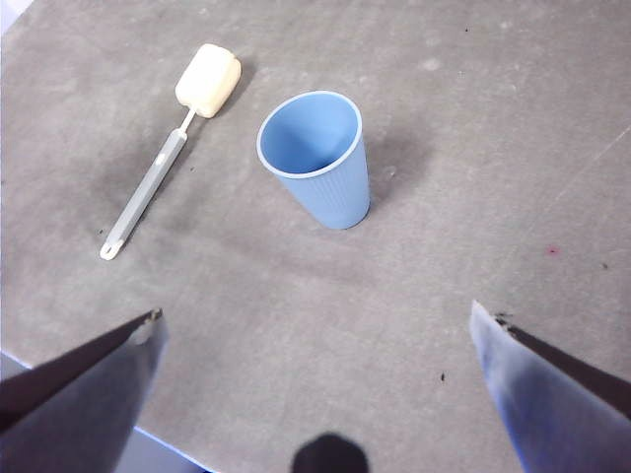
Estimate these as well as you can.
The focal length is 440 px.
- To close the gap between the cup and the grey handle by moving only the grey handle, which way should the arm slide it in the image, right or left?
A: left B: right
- B
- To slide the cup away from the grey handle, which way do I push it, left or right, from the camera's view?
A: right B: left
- A
